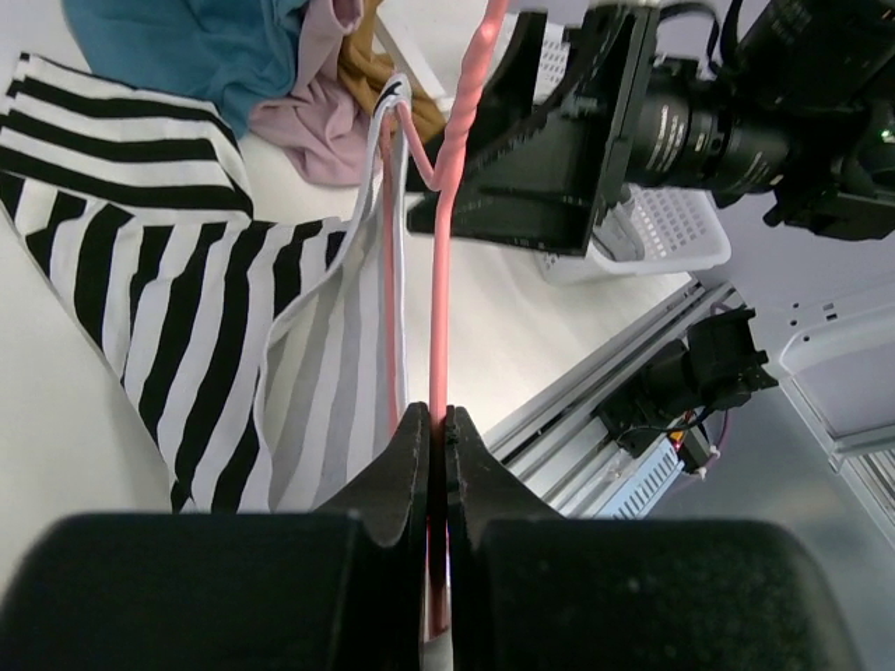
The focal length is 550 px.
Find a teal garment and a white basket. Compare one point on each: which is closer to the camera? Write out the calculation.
Teal garment: at (225, 52), depth ~ 50.9 cm
White basket: at (676, 222), depth ~ 73.0 cm
Compare the depths: 50.9 < 73.0
Answer: teal garment
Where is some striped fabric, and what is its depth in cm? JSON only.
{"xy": [238, 327], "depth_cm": 38.4}
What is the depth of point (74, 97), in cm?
44.7
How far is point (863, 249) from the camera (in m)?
0.71
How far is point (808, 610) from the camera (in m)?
0.03
